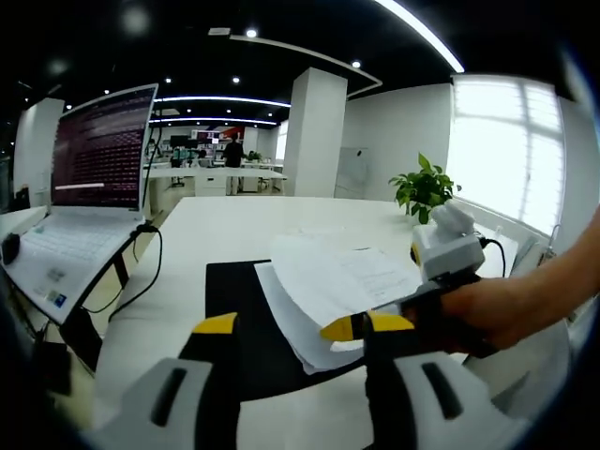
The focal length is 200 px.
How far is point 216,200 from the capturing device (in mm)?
977

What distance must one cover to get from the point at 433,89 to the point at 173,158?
599.7cm

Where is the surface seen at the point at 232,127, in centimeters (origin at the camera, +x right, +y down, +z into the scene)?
(-250.0, -350.0, 615.1)

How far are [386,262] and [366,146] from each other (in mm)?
3412

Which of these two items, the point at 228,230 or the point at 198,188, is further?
the point at 198,188

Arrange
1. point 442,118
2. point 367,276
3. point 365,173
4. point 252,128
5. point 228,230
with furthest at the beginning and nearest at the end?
1. point 252,128
2. point 365,173
3. point 442,118
4. point 228,230
5. point 367,276

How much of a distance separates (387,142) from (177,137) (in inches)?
203.05

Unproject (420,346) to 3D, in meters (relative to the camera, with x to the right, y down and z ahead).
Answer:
(0.051, 0.052, 0.061)

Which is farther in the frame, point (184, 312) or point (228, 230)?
point (228, 230)

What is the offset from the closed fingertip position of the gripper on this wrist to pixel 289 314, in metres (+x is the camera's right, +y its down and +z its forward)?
(-0.024, 0.089, 0.185)

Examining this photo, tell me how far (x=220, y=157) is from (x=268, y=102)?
1.918 m

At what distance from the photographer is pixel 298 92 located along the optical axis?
2.780m

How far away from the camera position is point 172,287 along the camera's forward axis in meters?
0.310

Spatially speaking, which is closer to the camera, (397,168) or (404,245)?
(404,245)

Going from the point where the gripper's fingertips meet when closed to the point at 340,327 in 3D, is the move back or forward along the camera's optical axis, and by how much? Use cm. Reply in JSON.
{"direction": "forward", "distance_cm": 5.9}

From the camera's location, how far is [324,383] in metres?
0.184

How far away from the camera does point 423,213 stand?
836mm

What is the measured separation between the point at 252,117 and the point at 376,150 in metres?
4.912

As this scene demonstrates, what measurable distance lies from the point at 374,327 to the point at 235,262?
0.399 metres

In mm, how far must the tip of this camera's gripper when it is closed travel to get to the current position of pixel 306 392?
151

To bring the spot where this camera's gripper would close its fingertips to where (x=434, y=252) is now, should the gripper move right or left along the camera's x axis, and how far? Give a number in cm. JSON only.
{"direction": "right", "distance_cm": 11.2}

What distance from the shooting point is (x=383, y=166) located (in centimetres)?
303.3

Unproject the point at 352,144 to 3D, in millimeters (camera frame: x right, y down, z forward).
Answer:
(1028, -1637, 3727)

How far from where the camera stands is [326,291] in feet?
1.184

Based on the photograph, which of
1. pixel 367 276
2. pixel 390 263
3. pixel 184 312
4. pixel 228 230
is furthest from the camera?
pixel 228 230

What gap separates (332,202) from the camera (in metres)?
1.249

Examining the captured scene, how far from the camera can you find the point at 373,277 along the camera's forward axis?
41.6 centimetres
